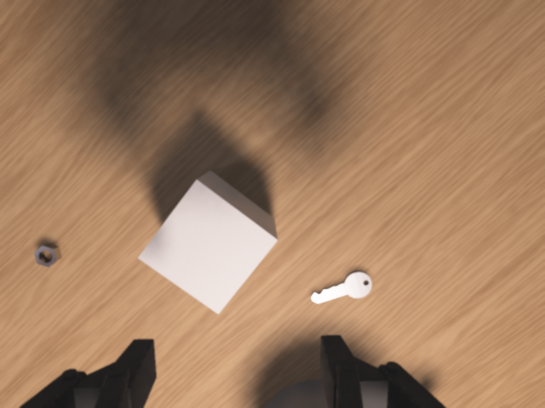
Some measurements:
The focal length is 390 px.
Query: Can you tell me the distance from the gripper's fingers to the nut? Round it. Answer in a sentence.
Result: Measured from the fingertips, the nut is 17 centimeters away.
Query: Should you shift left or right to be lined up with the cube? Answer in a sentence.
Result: In this image, the cube sits on the gripper's left.
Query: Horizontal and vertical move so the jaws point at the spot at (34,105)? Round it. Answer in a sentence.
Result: Pointing the fingers straight at the spot at (34,105) calls for a shift of 13 centimeters to the left and 10 centimeters up.
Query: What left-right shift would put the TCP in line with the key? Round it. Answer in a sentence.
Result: The side offset from the fingertips to the key works out to 7 centimeters to the right.
